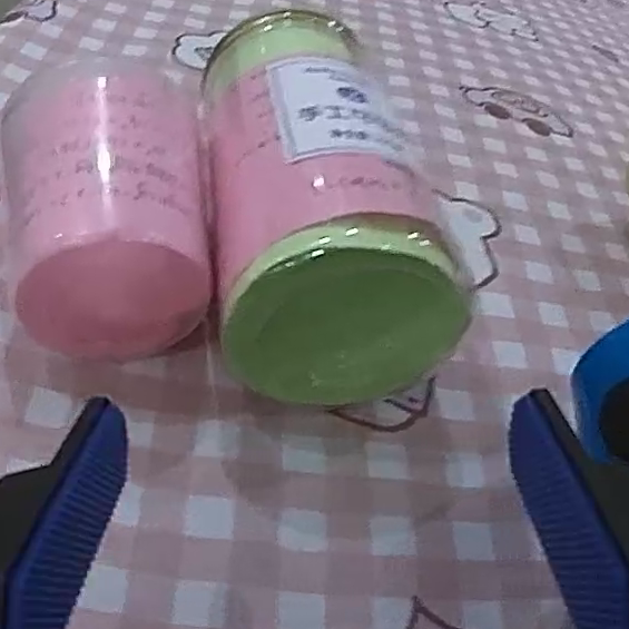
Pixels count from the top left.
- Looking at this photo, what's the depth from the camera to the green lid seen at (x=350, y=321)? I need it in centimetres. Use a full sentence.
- From the viewpoint of this photo, the green lid seen at (x=350, y=321) is 17.3 centimetres away.
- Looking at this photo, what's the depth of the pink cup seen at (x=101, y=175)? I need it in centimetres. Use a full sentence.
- From the viewpoint of this photo, the pink cup seen at (x=101, y=175) is 16.9 centimetres away.
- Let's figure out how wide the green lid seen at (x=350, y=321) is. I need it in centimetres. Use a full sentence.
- In reality, the green lid seen at (x=350, y=321) is 6.4 centimetres wide.
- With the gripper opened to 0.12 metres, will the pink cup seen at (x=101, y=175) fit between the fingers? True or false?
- True.
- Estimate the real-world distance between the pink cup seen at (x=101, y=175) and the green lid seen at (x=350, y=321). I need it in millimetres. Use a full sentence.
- A straight line from the pink cup seen at (x=101, y=175) to the green lid seen at (x=350, y=321) would be 73 millimetres long.
